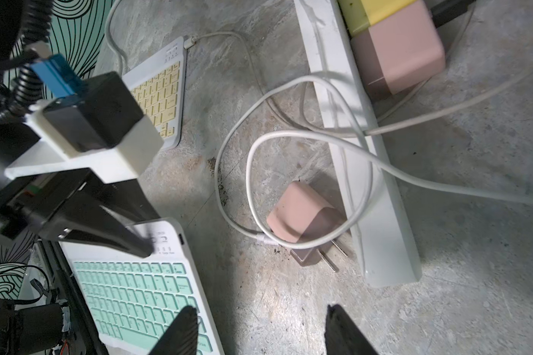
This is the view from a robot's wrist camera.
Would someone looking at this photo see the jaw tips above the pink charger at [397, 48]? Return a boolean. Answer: False.
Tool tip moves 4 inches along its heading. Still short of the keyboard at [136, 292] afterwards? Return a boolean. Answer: true
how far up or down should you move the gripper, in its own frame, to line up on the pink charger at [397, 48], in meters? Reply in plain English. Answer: The up/down move of the end effector in its own frame that lines it up with the pink charger at [397, 48] is 0.082 meters up.
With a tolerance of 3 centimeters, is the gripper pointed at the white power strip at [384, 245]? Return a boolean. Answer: false
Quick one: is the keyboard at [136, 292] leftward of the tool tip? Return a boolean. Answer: true
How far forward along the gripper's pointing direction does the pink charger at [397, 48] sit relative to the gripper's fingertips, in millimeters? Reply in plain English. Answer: Counting only the direction the gripper points, the pink charger at [397, 48] is ahead of the jaw tips by 111 millimeters.
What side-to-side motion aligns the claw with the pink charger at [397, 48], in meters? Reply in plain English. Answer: Compared with the fingertips, the pink charger at [397, 48] sits off to the side by 0.086 meters to the right.
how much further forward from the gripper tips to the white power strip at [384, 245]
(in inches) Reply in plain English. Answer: The white power strip at [384, 245] lies ahead of the gripper tips, along the gripper axis, by 1.6 inches.
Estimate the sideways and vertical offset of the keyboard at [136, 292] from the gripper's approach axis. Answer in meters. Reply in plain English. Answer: The sideways and vertical offset from the gripper's axis to the keyboard at [136, 292] is 0.127 meters to the left and 0.136 meters down.
